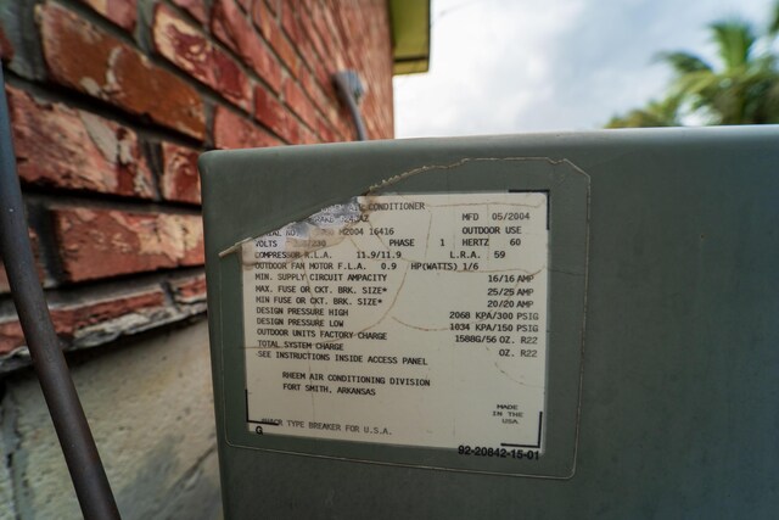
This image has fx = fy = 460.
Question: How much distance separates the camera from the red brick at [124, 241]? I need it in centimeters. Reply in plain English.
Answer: In camera coordinates, the red brick at [124, 241] has a depth of 38.9 cm.

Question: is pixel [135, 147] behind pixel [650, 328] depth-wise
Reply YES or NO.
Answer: YES

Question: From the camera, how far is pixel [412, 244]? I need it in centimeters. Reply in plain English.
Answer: The estimated depth of pixel [412, 244] from the camera is 30.9 cm.

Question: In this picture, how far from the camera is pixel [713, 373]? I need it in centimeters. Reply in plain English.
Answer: Pixel [713, 373] is at a depth of 29.6 cm.

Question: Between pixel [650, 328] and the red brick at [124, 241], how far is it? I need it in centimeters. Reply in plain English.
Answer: Taking depth into account, the red brick at [124, 241] and pixel [650, 328] are 40.9 cm apart.

